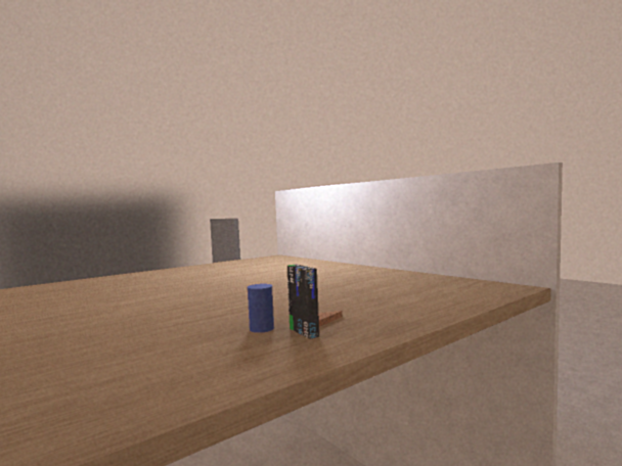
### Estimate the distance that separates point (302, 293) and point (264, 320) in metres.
0.082

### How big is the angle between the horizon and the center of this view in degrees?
4

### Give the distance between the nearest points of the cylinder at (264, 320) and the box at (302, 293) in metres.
0.025

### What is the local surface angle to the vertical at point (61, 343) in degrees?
90

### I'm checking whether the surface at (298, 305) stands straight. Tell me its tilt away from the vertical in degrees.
0

